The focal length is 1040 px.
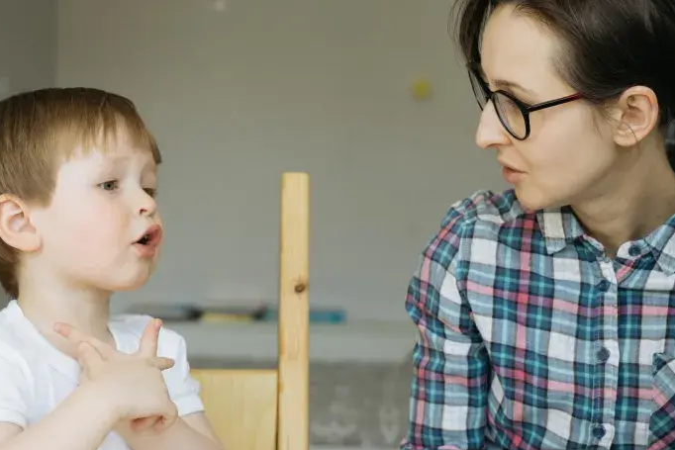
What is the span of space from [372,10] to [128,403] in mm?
3532

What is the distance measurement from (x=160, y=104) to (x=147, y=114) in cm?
7

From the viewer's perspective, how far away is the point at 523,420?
41.7 inches

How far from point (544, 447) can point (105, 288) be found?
0.46m

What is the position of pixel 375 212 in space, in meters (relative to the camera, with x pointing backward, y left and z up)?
(-4.16, -0.15, 0.05)

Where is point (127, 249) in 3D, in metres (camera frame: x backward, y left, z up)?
(-0.92, 0.18, -0.02)

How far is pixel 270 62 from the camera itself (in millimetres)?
4174

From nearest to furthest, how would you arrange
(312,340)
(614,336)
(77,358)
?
1. (77,358)
2. (614,336)
3. (312,340)

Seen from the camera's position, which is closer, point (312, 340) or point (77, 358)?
point (77, 358)

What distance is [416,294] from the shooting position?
113 cm

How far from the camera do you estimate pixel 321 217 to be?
4161 millimetres

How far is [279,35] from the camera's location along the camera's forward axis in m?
4.17

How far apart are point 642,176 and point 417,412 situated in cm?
34

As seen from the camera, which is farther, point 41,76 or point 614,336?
point 41,76

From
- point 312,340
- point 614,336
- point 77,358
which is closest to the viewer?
point 77,358

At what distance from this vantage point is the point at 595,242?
1052 millimetres

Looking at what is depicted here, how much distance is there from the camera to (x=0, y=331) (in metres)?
0.90

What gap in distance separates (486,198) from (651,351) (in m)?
0.26

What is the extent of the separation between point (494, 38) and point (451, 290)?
0.27 metres

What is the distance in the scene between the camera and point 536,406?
1053 mm

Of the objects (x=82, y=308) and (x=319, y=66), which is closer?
(x=82, y=308)

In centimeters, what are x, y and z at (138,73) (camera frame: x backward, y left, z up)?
(-421, 80, 60)

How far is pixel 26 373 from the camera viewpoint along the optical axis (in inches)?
34.6
